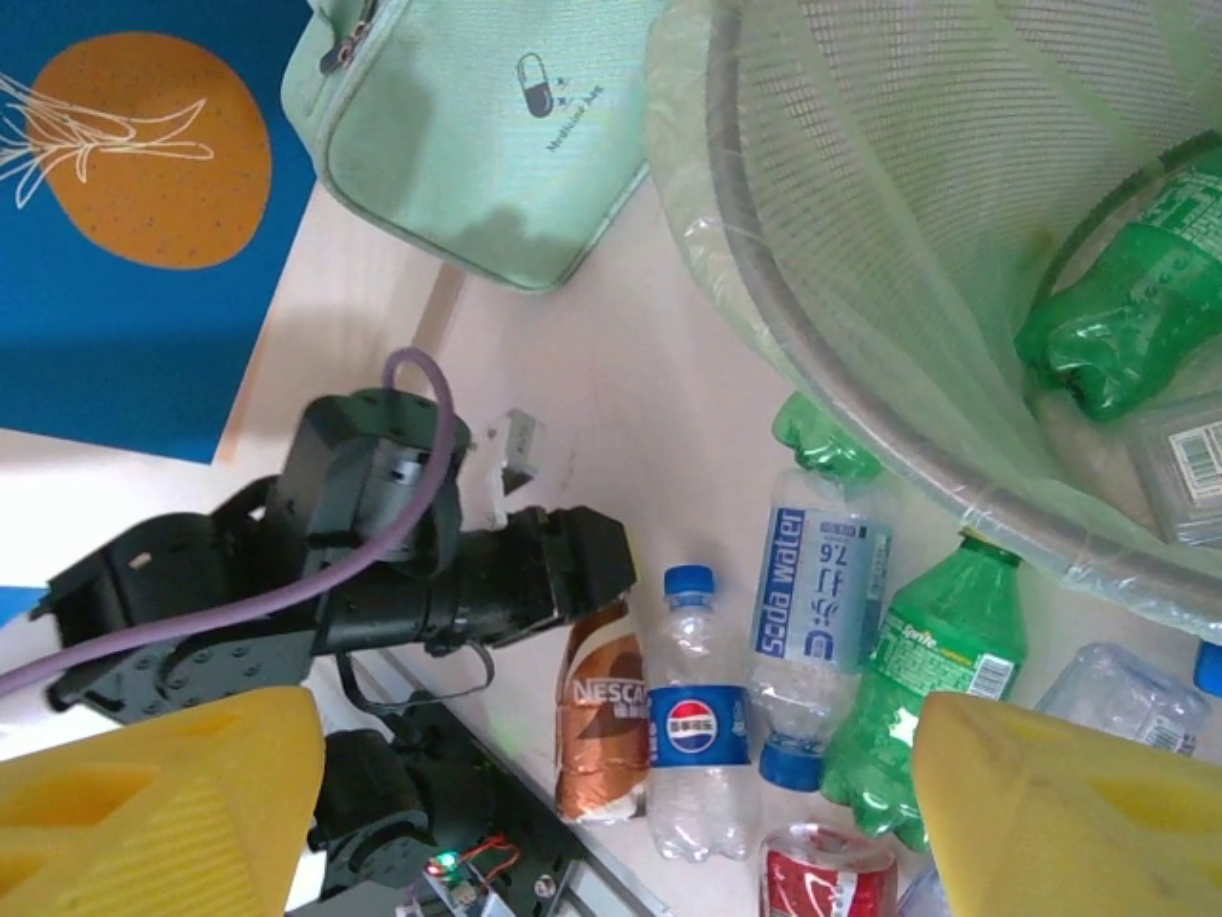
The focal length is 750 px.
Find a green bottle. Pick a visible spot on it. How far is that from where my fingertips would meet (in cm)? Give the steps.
Where the fingertips would meet: at (618, 726), depth ≈ 9.4 cm
Green bottle: at (1127, 316), depth ≈ 31.6 cm
Ahead = object depth - fingertip depth = 31.6 - 9.4 = 22.2 cm
Right of the fingertips ≈ 22.0 cm
Down from the fingertips ≈ -9.4 cm
Total distance = √(ahead² + right² + down²) = √(22.2² + 22.0² + (-9.4)²) = 32.6 cm
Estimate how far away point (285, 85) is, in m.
0.461
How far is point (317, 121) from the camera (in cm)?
42.4
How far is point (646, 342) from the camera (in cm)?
53.8
